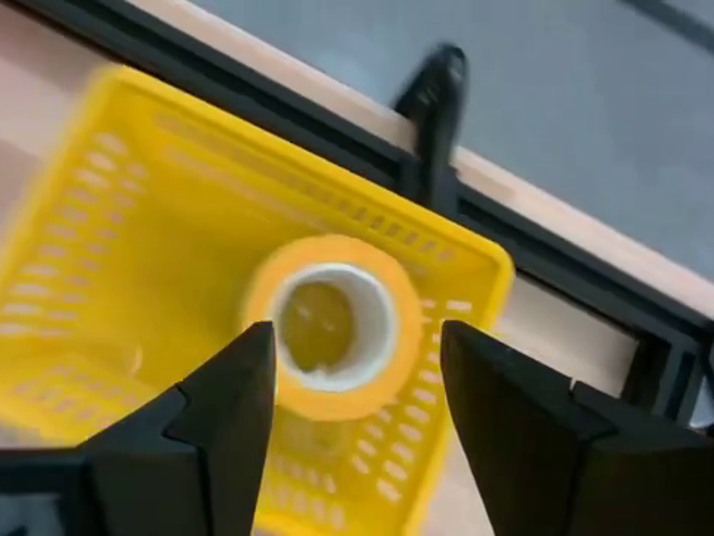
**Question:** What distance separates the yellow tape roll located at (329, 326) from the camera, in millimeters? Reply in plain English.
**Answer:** Along the camera's viewing axis, the yellow tape roll located at (329, 326) is 211 mm out.

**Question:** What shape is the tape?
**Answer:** It is ring-shaped, with a round hole in the middle.

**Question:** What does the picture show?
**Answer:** A black two-fingered gripper is positioned over a yellow plastic basket with a roll of tape inside, next to a black-edged frame and a grey surface.

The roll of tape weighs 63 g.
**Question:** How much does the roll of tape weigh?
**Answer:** The roll of tape weighs 63 g.

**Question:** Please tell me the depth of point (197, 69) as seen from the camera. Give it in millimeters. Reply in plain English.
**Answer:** Seen from the camera, point (197, 69) lies at a depth of 202 mm.

